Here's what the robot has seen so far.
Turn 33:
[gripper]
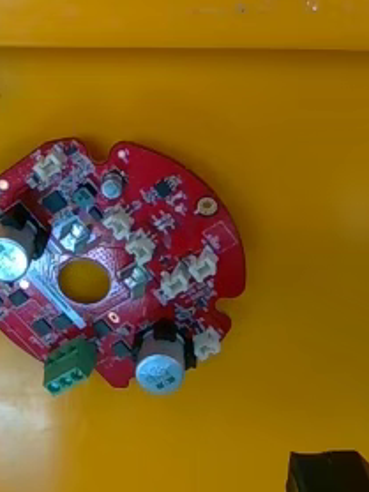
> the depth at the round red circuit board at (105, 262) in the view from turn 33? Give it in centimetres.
22.7 centimeters
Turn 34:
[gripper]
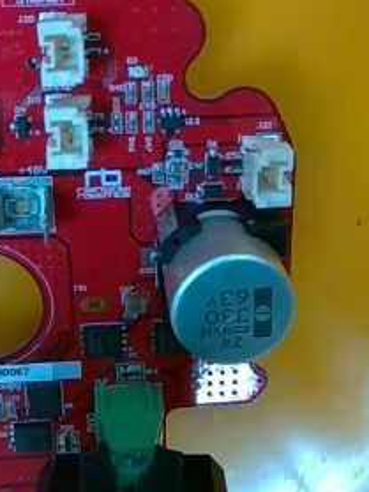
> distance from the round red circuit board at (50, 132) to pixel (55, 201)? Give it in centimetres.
1.1 centimeters
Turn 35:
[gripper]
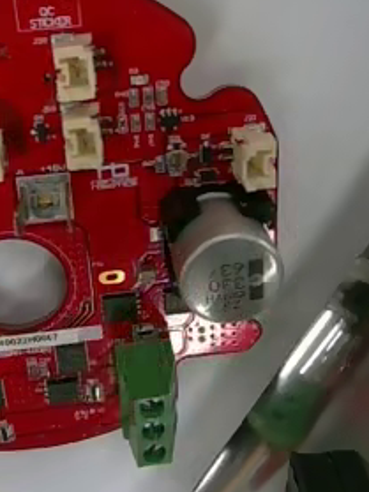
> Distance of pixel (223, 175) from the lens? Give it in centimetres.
11.4 centimeters
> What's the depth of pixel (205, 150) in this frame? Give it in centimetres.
11.1 centimeters
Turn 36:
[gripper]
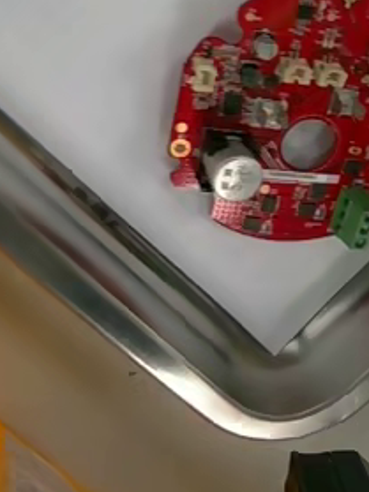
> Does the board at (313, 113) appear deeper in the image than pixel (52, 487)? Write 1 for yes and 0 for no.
0
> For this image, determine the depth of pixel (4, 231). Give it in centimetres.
19.5 centimeters
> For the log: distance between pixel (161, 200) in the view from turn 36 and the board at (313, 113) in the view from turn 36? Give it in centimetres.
5.6 centimeters
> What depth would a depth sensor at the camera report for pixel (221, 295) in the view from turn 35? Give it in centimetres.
10.6 centimeters
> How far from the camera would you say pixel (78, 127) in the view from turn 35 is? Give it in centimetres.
9.8 centimeters
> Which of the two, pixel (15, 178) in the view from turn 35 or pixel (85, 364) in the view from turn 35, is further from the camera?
Pixel (85, 364) in the view from turn 35
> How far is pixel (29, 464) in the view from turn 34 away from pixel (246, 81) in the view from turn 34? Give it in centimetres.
6.9 centimeters
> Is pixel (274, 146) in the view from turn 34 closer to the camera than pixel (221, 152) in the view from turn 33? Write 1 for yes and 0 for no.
1
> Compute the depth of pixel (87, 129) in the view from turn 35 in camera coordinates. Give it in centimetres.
10.1 centimeters
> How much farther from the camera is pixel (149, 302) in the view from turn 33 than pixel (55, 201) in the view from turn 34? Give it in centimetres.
13.8 centimeters
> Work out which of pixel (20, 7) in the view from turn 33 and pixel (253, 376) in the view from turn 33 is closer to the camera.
Pixel (20, 7) in the view from turn 33
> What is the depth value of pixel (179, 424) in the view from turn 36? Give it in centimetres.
27.8 centimeters
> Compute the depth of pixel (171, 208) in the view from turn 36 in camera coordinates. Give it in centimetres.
23.2 centimeters
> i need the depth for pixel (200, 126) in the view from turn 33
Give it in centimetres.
22.1 centimeters
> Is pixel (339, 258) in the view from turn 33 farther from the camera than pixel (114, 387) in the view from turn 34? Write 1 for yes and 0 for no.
1
